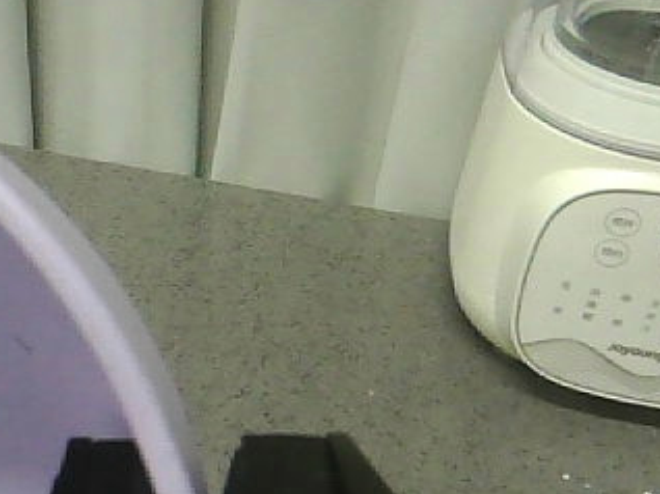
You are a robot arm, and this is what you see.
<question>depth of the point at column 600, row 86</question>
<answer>About 0.563 metres</answer>
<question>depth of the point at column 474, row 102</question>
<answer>About 0.710 metres</answer>
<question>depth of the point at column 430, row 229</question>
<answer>About 0.758 metres</answer>
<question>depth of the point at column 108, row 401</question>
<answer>About 0.132 metres</answer>
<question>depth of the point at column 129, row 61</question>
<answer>About 0.732 metres</answer>
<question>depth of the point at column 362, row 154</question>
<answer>About 0.762 metres</answer>
